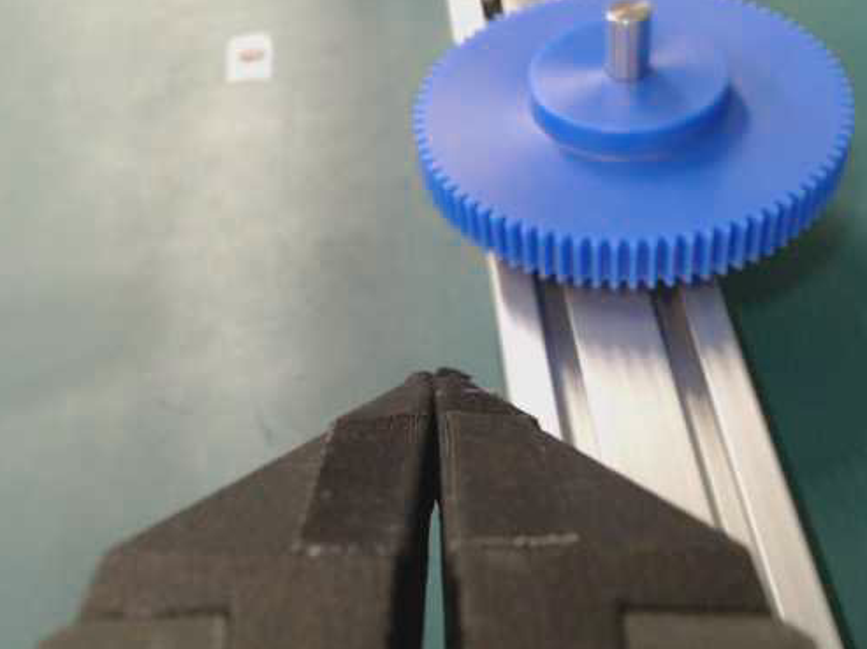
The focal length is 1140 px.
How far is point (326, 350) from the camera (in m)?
0.346
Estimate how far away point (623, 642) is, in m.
0.080
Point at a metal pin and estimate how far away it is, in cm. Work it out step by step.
Position in the image: (630, 14)
Opposite edges: (608, 39), (650, 41)
Span in the image = sqrt((650 - 608)**2 + (41 - 39)**2) = 42 px
Real span ~ 1.1 cm
Depth = focal length * real span / span in the image = 1140 * 1.1 / 42 = 29.9 cm
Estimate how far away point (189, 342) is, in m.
0.355
